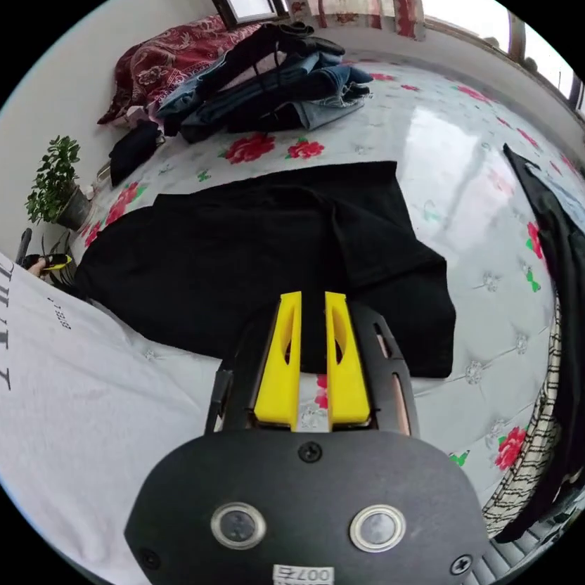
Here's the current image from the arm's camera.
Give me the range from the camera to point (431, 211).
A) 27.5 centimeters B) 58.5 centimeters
A) 27.5 centimeters
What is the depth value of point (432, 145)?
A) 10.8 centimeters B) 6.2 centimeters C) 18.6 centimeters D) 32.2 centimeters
D) 32.2 centimeters
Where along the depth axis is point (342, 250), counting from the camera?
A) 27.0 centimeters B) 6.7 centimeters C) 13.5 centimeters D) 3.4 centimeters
A) 27.0 centimeters
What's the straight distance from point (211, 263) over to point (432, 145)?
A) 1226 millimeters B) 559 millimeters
B) 559 millimeters
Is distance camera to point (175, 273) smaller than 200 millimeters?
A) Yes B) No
B) No
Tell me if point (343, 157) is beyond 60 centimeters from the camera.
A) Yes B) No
B) No
